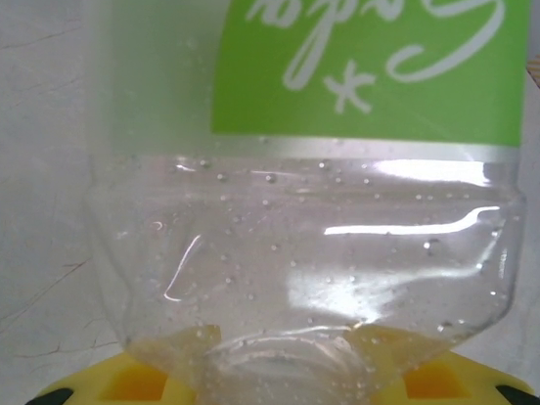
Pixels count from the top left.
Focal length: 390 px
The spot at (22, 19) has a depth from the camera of 8.7 in.
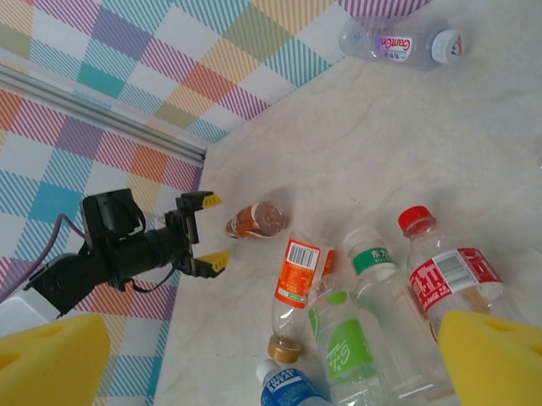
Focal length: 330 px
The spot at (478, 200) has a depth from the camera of 12.1 in.
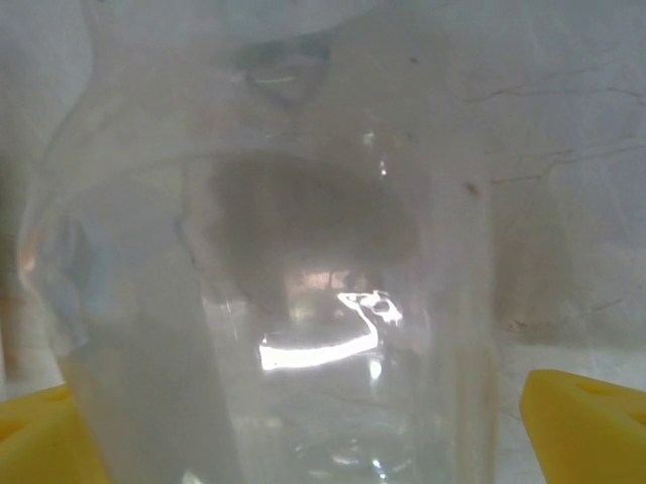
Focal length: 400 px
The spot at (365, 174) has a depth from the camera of 3.5 in.
